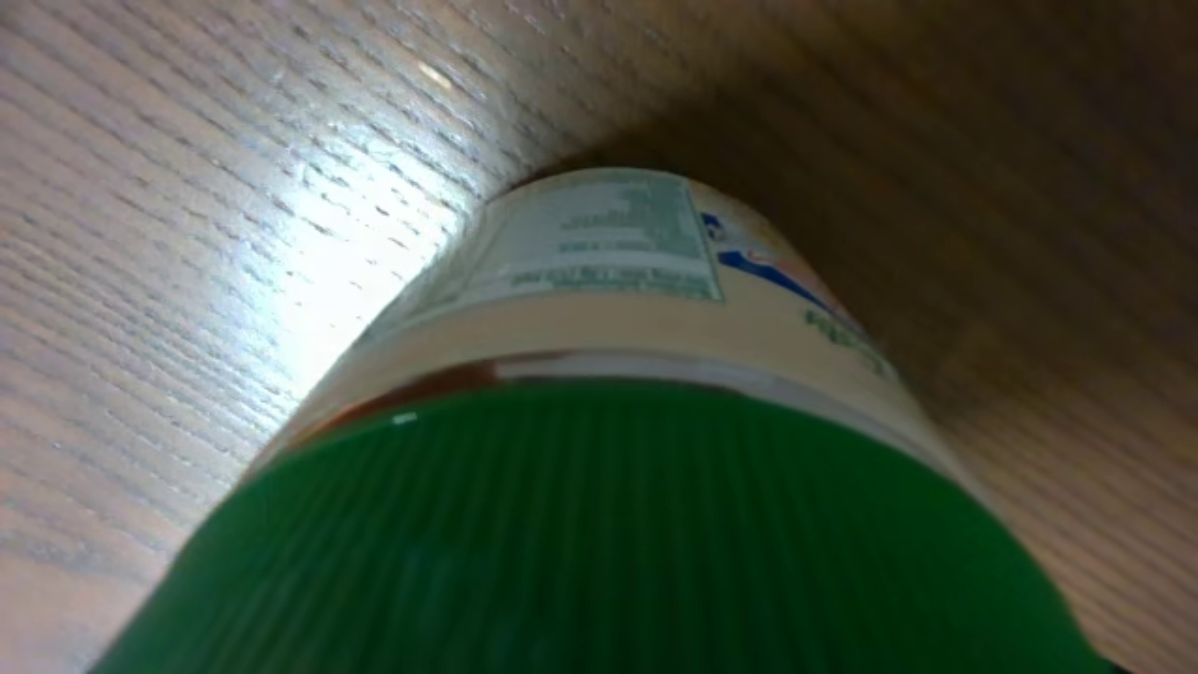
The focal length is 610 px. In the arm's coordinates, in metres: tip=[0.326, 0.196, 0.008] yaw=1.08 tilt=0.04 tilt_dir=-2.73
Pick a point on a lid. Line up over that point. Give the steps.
Lid: pixel (609, 485)
Where the gripper would land: (596, 479)
Error right in the image ≈ 0.003 m
Error up in the image ≈ 0.039 m
Image right, in the arm's axes = (cos(yaw), sin(yaw)) = (cos(1.08), sin(1.08)) = (0.471, 0.882)
Image up, in the arm's axes = (-sin(yaw), cos(yaw)) = (-0.882, 0.471)
Move = error right × image right + error up × image up = 0.003 × (0.471, 0.882) + 0.039 × (-0.882, 0.471) = (-0.033, 0.021) m
New position = tip + move = (0.326, 0.196) + (-0.033, 0.021) = (0.293, 0.217) m
Distance to move = √((-0.033)² + 0.021²) = 0.039 m
Already lined up (within 0.02 m)? 0.039 ≥ 0.02, so no
